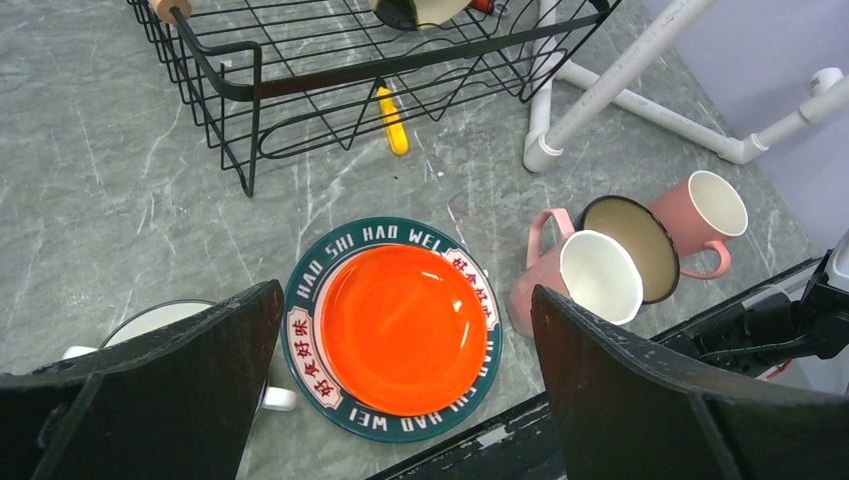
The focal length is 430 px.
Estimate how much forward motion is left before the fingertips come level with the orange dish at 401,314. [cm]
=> approximately 11.9cm
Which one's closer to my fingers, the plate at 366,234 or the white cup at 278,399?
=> the white cup
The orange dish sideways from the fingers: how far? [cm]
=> 1.5cm left
